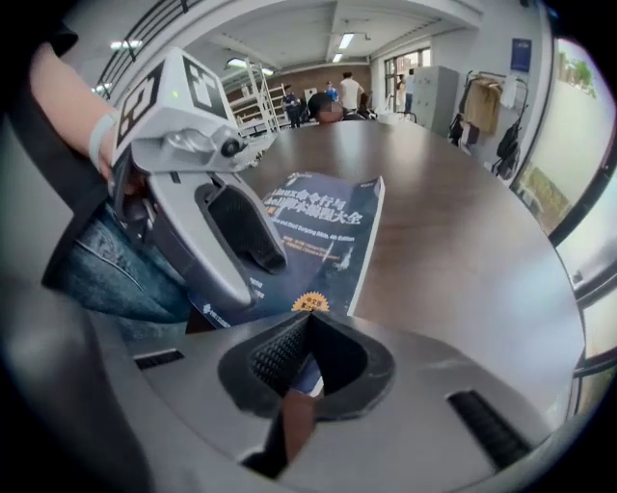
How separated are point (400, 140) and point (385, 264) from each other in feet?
1.75

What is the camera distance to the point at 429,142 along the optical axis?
40.3 cm

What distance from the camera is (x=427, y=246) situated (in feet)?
0.56

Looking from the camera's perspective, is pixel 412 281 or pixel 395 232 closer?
pixel 412 281

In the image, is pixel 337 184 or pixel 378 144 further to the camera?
pixel 378 144

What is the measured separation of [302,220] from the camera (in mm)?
188

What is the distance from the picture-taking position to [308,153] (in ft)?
1.36

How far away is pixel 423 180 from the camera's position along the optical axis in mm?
258

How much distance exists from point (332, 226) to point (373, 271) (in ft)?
0.24

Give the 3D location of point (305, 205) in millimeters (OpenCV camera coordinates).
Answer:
(-9, -53, 202)

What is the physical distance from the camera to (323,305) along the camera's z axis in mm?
127

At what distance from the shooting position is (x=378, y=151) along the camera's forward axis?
36.4cm

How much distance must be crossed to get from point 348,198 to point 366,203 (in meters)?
0.03

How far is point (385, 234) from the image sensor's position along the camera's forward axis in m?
0.19

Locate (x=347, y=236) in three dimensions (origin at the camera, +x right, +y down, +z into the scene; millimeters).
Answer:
(43, -7, 168)

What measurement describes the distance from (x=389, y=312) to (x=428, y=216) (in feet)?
0.57

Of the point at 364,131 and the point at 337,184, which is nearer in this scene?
the point at 337,184

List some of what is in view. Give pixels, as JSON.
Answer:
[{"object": "cover", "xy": [317, 226]}]
